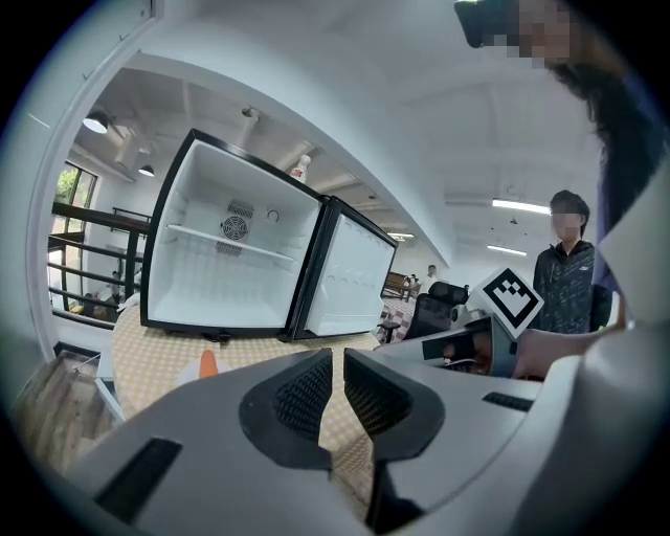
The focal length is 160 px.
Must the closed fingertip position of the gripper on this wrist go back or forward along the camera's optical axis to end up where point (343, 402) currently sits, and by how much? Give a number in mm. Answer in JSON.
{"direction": "forward", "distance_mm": 190}

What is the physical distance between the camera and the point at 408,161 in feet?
7.001

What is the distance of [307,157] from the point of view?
1.928 ft

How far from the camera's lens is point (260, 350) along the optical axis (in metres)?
0.398

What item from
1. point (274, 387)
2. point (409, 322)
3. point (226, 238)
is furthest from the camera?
point (409, 322)

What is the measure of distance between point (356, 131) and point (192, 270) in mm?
1964

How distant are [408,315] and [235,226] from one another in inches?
61.65

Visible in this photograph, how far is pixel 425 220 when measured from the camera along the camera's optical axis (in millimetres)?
2860

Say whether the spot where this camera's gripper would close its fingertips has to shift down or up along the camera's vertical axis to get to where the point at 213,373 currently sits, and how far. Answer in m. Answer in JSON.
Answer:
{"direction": "down", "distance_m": 0.148}

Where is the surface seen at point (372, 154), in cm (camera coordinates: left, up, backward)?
(-42.4, 138.4, -163.0)

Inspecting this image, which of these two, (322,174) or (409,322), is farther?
(322,174)

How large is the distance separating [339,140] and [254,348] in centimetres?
178.6

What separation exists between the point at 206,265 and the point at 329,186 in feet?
14.064

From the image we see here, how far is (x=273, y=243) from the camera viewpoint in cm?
60.6

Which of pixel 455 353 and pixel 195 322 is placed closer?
pixel 455 353

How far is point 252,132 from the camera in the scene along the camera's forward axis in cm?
253.9

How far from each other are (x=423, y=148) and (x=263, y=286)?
336.6 cm

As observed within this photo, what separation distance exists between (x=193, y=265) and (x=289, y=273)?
1.123 feet

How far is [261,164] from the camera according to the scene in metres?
0.332

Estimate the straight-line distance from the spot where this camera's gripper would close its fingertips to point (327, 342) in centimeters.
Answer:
50.2

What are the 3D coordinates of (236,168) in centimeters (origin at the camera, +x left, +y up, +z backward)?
(25.9, 26.2, -32.5)

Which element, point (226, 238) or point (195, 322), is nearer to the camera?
point (195, 322)

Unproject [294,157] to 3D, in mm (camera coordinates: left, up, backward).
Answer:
(1035, 2762, -3350)

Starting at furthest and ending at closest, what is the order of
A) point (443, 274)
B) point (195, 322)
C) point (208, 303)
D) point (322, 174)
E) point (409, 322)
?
1. point (443, 274)
2. point (322, 174)
3. point (409, 322)
4. point (208, 303)
5. point (195, 322)

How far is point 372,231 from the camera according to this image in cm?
59.3

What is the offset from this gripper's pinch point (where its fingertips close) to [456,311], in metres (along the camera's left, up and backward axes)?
(-0.147, -0.001, -0.062)

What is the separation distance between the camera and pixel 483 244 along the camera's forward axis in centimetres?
427.8
